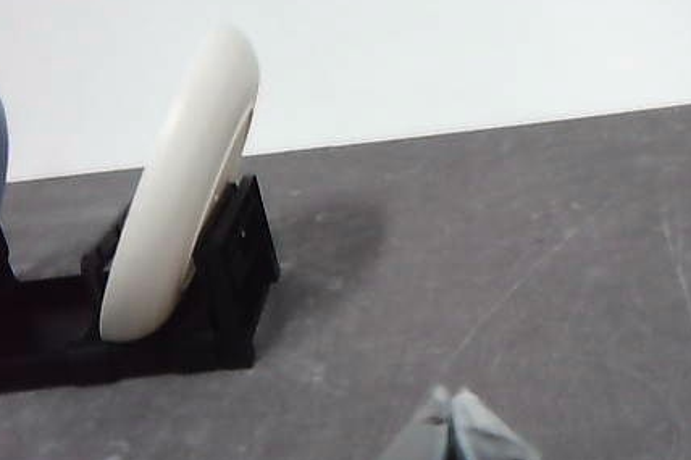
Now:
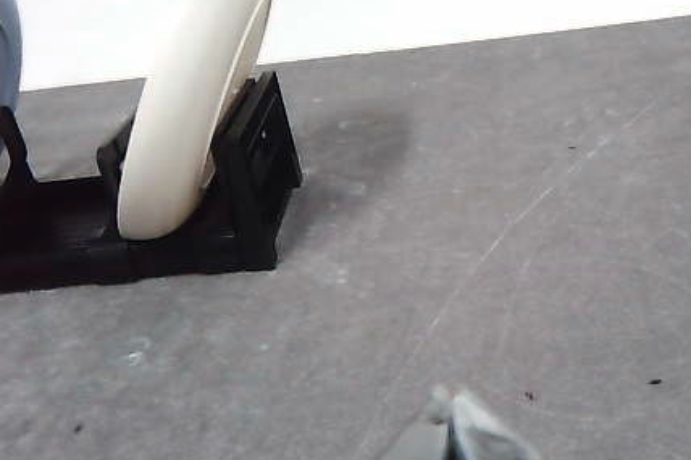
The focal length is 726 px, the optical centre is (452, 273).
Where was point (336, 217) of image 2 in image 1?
[313, 312]
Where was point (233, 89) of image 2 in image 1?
[216, 197]
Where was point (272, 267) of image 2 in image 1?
[249, 365]
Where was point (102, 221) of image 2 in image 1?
[83, 323]
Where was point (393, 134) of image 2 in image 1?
[368, 228]
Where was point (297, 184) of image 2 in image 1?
[275, 279]
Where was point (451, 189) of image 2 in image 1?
[424, 283]
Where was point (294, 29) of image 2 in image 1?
[275, 121]
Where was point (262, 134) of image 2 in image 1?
[242, 234]
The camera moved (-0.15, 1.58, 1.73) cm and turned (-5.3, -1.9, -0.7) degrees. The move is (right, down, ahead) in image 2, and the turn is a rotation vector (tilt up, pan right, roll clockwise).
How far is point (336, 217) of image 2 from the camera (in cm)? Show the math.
Same point in image 1: (313, 312)
Lens distortion: small
With the camera's turn undone = (313, 312) rotated by (5.3, 1.9, 0.7) degrees = (338, 243)
Parallax in y = 243 - 217 = 26 px
Pixels from centre = 243 - 273 = -30 px
Depth = (focal length × move down - pixels from centre × move ahead) / parallax = (726 × 1.58 - (-30) × 1.73) / 26 = (1147.08 - (-51.9)) / 26 = 1198.98 / 26 = 46.1 cm
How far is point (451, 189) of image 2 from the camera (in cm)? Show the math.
Same point in image 1: (424, 283)
Lens distortion: small
With the camera's turn undone = (424, 283) rotated by (5.3, 1.9, 0.7) degrees = (448, 216)
Parallax in y = 216 - 189 = 27 px
Pixels from centre = 216 - 273 = -57 px
Depth = (focal length × move down - pixels from centre × move ahead) / parallax = (726 × 1.58 - (-57) × 1.73) / 27 = (1147.08 - (-98.61)) / 27 = 1245.69 / 27 = 46.1 cm
